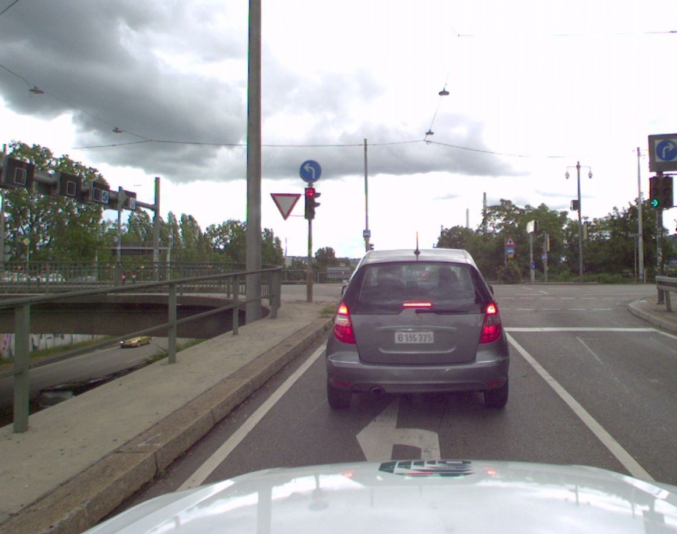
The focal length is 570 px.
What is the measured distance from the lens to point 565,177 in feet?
90.6

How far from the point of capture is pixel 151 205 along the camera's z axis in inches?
1711

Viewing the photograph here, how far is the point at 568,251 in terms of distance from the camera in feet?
167

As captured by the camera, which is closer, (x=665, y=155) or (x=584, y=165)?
(x=665, y=155)

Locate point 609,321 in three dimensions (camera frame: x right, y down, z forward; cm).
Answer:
(595, 119, 1165)

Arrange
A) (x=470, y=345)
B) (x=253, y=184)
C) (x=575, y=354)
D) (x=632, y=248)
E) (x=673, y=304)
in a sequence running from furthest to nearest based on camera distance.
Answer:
(x=632, y=248), (x=673, y=304), (x=253, y=184), (x=575, y=354), (x=470, y=345)

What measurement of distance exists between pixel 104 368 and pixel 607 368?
47.1 m

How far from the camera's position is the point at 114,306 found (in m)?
19.0

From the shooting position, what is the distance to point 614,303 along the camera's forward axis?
16.4 m

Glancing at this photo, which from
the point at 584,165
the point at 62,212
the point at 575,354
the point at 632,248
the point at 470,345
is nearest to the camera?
the point at 470,345

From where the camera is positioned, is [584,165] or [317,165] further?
[584,165]

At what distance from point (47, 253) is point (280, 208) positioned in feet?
240

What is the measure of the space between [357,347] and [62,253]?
88289 millimetres

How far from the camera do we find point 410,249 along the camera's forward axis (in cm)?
574

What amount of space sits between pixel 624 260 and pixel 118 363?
44.2 metres

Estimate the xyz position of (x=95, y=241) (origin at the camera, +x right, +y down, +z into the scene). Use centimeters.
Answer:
(-3311, -366, 8482)

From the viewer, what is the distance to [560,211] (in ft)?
189

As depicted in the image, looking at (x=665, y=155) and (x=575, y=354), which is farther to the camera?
(x=665, y=155)

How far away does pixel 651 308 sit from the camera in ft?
41.8

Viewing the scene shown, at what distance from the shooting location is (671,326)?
10.2 m

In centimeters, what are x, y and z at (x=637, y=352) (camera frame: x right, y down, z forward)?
(446, 126, 790)

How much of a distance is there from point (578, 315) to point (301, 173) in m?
8.16

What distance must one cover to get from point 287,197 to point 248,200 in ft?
11.7
